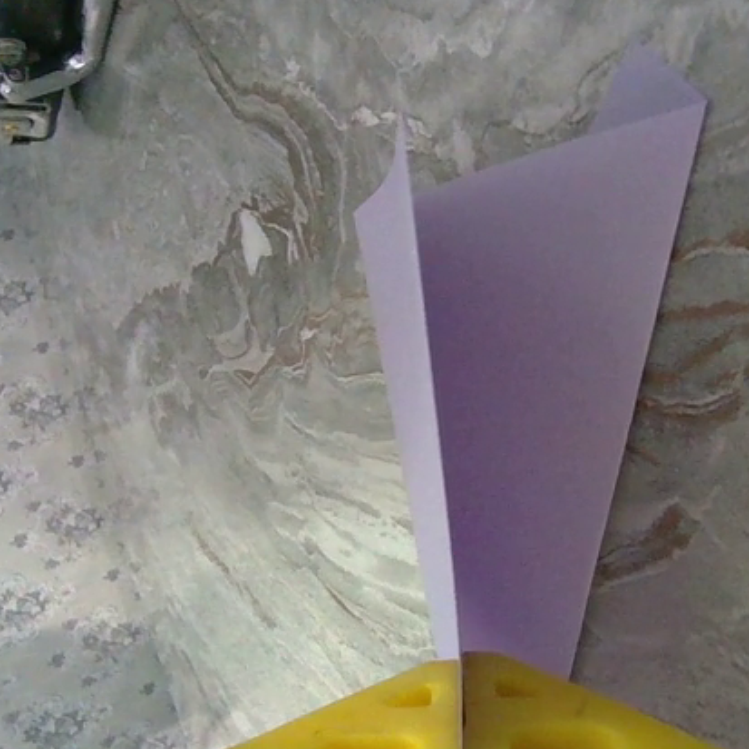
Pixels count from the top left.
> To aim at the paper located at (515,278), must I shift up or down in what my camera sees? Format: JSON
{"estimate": "up"}
